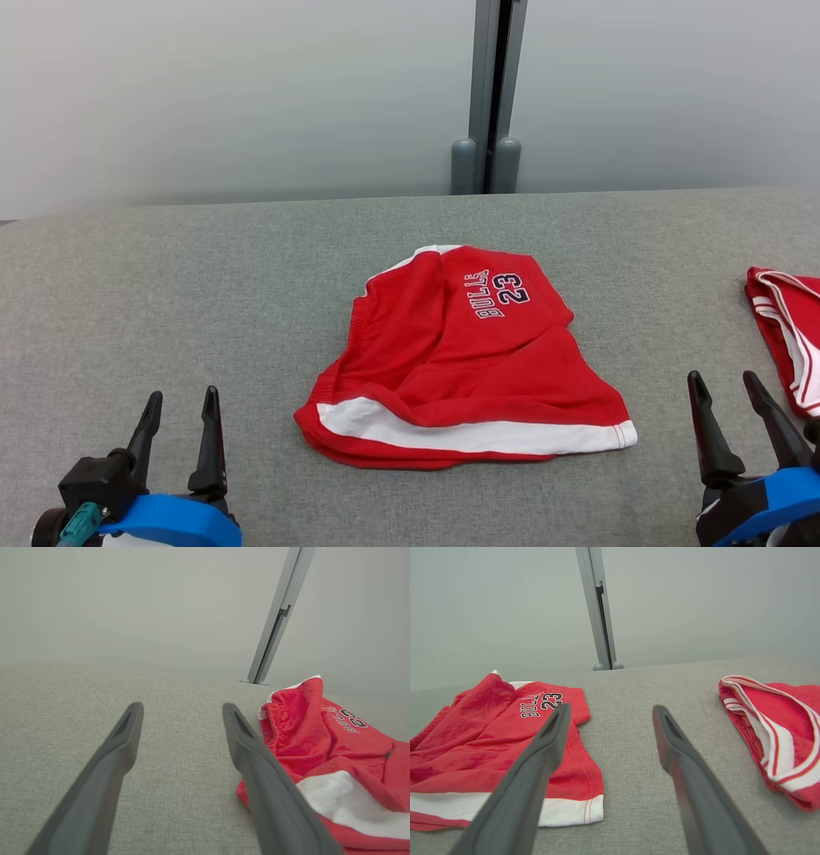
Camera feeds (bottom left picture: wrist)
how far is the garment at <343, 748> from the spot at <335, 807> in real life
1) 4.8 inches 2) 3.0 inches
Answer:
1
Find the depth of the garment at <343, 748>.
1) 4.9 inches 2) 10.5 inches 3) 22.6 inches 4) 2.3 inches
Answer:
2
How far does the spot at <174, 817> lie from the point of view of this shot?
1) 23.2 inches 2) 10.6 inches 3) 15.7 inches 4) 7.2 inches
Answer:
4
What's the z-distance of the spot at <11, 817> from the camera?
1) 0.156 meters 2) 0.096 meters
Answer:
1
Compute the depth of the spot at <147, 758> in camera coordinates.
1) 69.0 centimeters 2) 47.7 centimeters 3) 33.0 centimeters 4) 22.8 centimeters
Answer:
4
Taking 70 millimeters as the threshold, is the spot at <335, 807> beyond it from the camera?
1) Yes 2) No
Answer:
1
